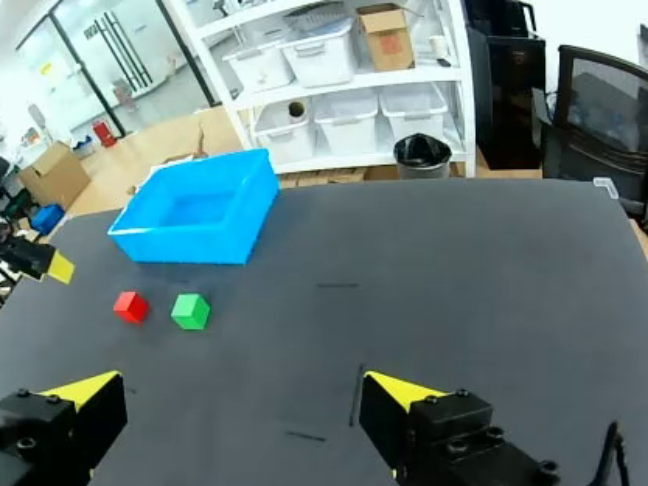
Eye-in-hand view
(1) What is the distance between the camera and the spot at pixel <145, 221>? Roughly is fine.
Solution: 49 cm
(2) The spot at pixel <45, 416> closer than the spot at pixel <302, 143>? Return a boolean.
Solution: true
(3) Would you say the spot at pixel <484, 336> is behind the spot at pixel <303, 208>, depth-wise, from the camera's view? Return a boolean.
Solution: false
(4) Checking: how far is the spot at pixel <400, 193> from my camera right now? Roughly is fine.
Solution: 43 cm
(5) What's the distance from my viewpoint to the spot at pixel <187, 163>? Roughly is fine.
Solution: 50 cm
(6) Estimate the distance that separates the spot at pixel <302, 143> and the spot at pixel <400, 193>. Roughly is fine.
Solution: 124 cm
